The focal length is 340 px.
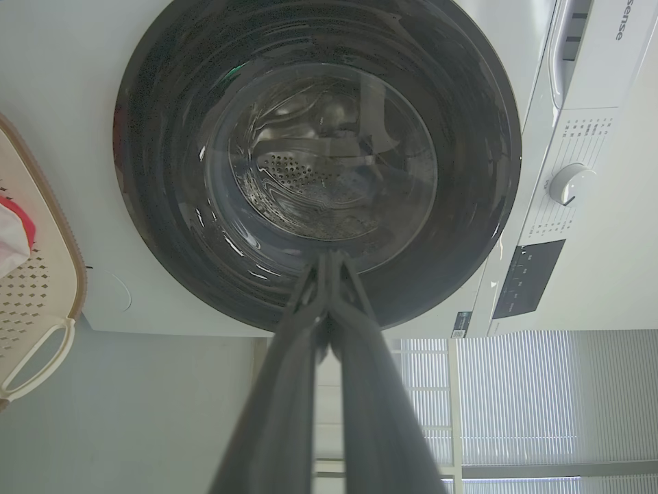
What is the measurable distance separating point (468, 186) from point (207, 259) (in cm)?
36.7

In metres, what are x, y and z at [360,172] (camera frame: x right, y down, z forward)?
(0.044, -0.105, 0.472)

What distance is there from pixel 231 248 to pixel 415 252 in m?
0.268

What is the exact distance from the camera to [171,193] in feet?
1.425

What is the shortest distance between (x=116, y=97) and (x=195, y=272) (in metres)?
0.243

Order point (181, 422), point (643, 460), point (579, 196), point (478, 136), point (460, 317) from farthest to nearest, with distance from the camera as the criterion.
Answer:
point (643, 460) → point (181, 422) → point (460, 317) → point (579, 196) → point (478, 136)

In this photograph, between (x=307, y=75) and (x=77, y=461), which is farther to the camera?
(x=77, y=461)

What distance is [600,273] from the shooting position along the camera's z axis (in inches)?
21.42

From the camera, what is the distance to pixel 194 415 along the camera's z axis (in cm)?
114.1

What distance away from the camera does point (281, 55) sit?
14.51 inches

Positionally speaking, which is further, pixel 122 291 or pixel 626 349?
pixel 626 349

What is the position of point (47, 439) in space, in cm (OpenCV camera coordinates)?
(-48.7, 33.3, 58.4)

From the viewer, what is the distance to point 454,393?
5.852 ft

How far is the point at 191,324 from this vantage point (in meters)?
0.625

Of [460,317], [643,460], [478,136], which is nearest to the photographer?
[478,136]

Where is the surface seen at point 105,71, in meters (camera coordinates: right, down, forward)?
(-0.260, -0.204, 0.386)

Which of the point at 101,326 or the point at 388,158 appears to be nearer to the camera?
the point at 388,158

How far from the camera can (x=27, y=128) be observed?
43.1 cm

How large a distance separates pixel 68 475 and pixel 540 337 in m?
1.936

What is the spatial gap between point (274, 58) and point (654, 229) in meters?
0.614

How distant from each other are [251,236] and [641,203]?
58.7 cm

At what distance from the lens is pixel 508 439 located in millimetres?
1723

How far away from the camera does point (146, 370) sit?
0.877 m
